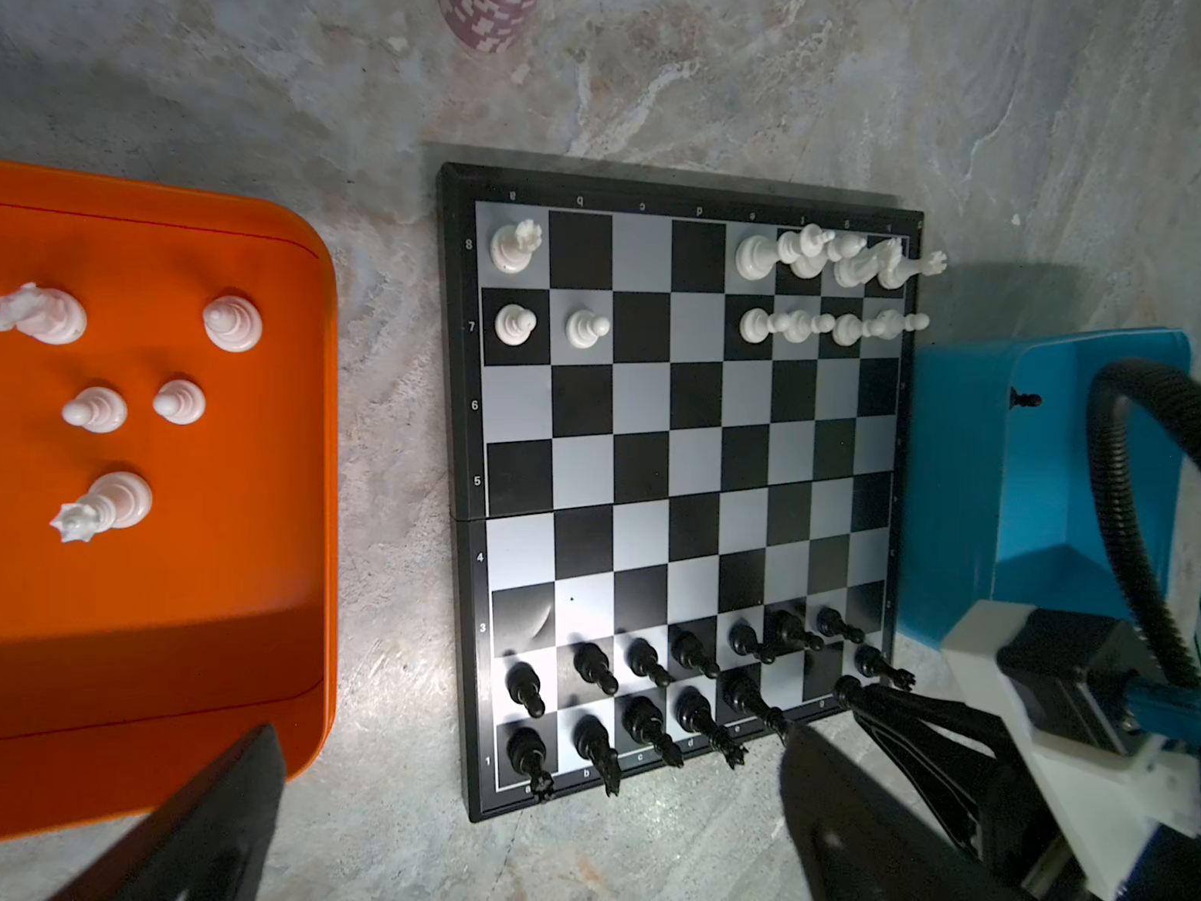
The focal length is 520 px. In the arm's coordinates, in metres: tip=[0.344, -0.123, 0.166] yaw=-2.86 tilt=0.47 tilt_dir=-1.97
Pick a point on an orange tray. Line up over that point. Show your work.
Orange tray: pixel (28, 677)
Where the gripper would land: (420, 531)
Error right in the picture ≈ -0.149 m
Error up in the picture ≈ -0.039 m
Picture right, in the arm's axes = (cos(yaw), sin(yaw)) = (cos(-2.86), sin(-2.86)) = (-0.961, -0.278)
Picture up, in the arm's axes = (-sin(yaw), cos(yaw)) = (0.278, -0.961)
Move = error right × picture right + error up × picture up = -0.149 × (-0.961, -0.278) + (-0.039) × (0.278, -0.961) = (0.132, 0.079) m
Goal = tip + move = (0.344, -0.123) + (0.132, 0.079) = (0.476, -0.044) m
Distance to move = √(0.132² + 0.079²) = 0.154 m
Lined up before moving (within 0.02 m)? 0.154 ≥ 0.02, so no
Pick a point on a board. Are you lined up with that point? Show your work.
Board: pixel (676, 467)
Where the gripper would land: (420, 531)
Error right in the picture ≈ 0.128 m
Error up in the picture ≈ 0.023 m
Picture right, in the arm's axes = (cos(yaw), sin(yaw)) = (cos(-2.86), sin(-2.86)) = (-0.961, -0.278)
Picture up, in the arm's axes = (-sin(yaw), cos(yaw)) = (0.278, -0.961)
Move = error right × picture right + error up × picture up = 0.128 × (-0.961, -0.278) + 0.023 × (0.278, -0.961) = (-0.117, -0.058) m
Goal = tip + move = (0.344, -0.123) + (-0.117, -0.058) = (0.227, -0.181) m
Distance to move = √((-0.117)² + (-0.058)²) = 0.131 m
Lined up (within 0.02 m)? 0.131 ≥ 0.02, so no
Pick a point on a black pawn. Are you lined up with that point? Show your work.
Black pawn: pixel (641, 715)
Where the gripper would land: (420, 531)
Error right in the picture ≈ 0.107 m
Error up in the picture ≈ -0.094 m
Picture right, in the arm's axes = (cos(yaw), sin(yaw)) = (cos(-2.86), sin(-2.86)) = (-0.961, -0.278)
Picture up, in the arm's axes = (-sin(yaw), cos(yaw)) = (0.278, -0.961)
Move = error right × picture right + error up × picture up = 0.107 × (-0.961, -0.278) + (-0.094) × (0.278, -0.961) = (-0.129, 0.061) m
Goal = tip + move = (0.344, -0.123) + (-0.129, 0.061) = (0.215, -0.062) m
Distance to move = √((-0.129)² + 0.061²) = 0.143 m
Lined up (within 0.02 m)? 0.143 ≥ 0.02, so no
